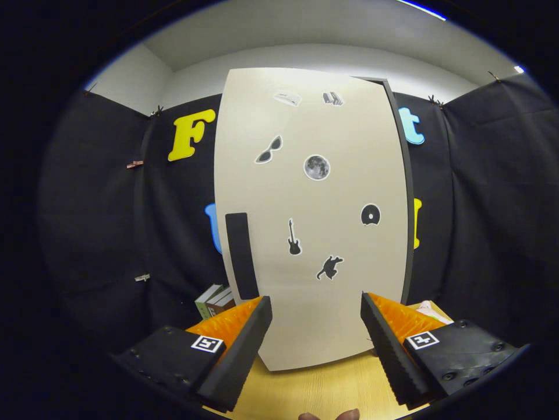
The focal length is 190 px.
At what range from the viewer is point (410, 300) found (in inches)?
36.32

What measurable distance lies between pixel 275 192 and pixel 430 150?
1167mm

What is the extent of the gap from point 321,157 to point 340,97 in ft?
0.579

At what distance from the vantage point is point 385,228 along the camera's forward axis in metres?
0.334

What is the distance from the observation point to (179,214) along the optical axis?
0.939 m

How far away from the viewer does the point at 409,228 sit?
1.115ft

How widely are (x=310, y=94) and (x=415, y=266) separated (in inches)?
46.74

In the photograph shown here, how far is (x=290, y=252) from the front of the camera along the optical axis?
0.313 meters

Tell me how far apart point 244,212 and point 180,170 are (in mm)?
872

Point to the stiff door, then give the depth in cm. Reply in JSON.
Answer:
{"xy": [311, 221], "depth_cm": 31.8}

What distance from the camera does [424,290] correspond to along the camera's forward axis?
0.902 m

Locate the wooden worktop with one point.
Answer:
(317, 391)

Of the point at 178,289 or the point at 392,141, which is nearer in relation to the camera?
the point at 392,141

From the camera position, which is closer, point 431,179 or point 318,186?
point 318,186

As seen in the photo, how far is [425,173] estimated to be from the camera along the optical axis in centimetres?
88.8

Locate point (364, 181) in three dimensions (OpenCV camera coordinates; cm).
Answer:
(15.8, -6.3, 33.0)

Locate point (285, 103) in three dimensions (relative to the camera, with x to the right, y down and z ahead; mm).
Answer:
(1, -232, 313)

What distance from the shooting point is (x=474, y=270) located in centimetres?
61.0
